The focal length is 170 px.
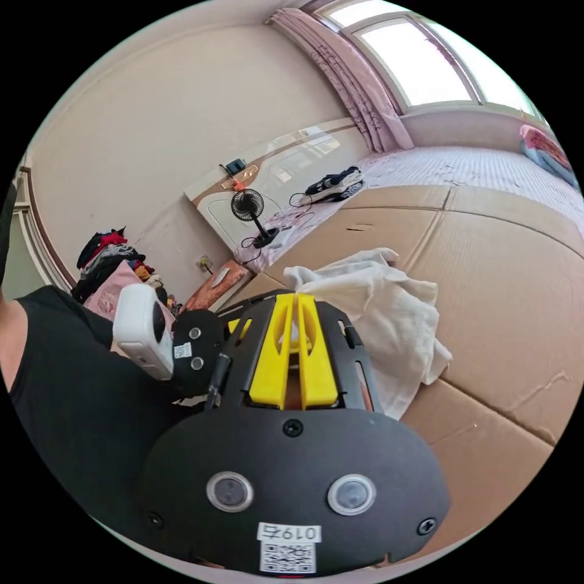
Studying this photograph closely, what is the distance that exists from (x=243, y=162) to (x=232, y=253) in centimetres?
72.3

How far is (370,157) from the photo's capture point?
142.8 centimetres

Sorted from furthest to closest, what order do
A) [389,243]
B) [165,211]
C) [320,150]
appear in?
[320,150] > [165,211] > [389,243]

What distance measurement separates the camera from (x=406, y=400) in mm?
175

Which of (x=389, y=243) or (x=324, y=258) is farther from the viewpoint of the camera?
(x=324, y=258)

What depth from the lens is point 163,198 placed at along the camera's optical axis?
919 millimetres

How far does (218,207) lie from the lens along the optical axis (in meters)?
1.057

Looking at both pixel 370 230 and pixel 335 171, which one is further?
pixel 335 171

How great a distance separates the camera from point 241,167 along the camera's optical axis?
3.356 ft

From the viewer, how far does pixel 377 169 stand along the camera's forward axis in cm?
104.6

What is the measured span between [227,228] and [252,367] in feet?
4.144

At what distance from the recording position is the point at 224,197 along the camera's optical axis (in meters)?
1.052

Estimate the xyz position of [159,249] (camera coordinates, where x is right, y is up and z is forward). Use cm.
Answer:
(-101.2, 36.1, 104.3)

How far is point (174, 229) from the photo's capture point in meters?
1.047

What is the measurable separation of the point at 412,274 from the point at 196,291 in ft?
4.410

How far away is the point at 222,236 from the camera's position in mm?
1134

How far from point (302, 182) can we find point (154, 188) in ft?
3.900

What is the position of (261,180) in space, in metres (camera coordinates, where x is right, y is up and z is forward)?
(-0.235, 0.887, 1.121)

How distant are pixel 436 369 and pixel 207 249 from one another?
4.727 feet

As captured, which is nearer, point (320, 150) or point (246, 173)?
point (246, 173)

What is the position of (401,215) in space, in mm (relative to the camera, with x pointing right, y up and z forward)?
(370, 277, 470)

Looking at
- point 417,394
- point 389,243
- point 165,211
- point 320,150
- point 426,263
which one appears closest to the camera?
point 417,394

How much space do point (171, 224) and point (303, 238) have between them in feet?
3.416
